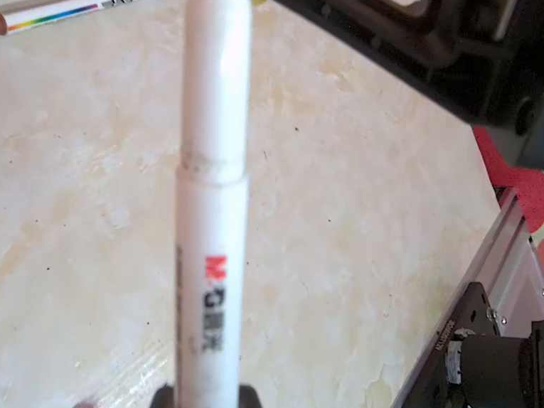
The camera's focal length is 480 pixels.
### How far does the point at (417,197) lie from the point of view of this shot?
Looking through the camera, the point at (417,197) is about 51.5 centimeters away.

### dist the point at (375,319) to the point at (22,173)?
The Euclidean distance from the point at (375,319) to the point at (22,173) measures 31.1 centimeters.

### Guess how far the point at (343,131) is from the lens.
The point at (343,131) lies at roughly 43.3 centimeters from the camera.

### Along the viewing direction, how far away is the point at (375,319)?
As far as I can tell, the point at (375,319) is 43.1 centimeters from the camera.

